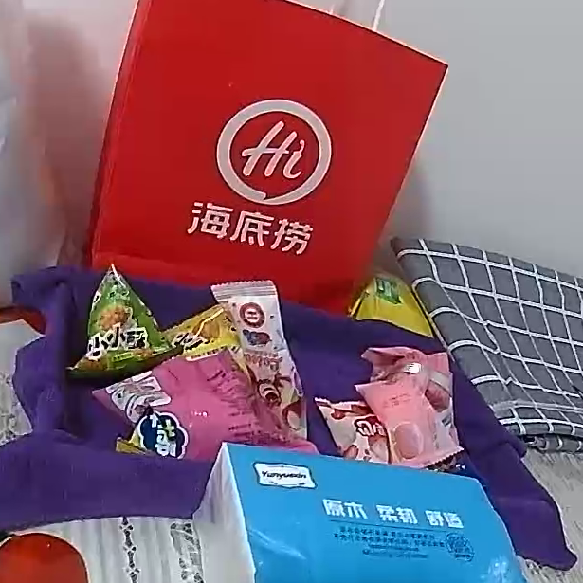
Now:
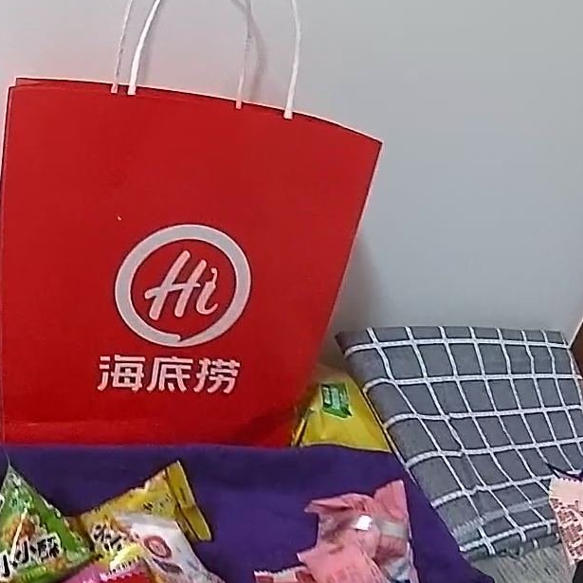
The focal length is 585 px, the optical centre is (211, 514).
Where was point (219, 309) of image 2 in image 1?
[302, 176]
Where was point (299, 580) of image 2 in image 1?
[354, 409]
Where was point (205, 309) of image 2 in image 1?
[290, 174]
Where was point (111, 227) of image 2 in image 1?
[221, 92]
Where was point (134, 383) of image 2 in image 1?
[219, 231]
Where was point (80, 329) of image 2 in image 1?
[181, 173]
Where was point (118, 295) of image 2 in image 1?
[219, 149]
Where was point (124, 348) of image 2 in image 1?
[216, 197]
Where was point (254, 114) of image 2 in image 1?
[347, 27]
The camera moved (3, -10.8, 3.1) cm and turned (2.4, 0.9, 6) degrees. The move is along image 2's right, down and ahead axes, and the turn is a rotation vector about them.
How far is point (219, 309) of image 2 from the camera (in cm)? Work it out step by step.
Match in image 1: (302, 176)
Lens distortion: too large to triangulate
Depth by eye ≈ 35.5 cm
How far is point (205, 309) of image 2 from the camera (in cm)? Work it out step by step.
Match in image 1: (290, 174)
Lens distortion: too large to triangulate
Depth by eye ≈ 35.2 cm
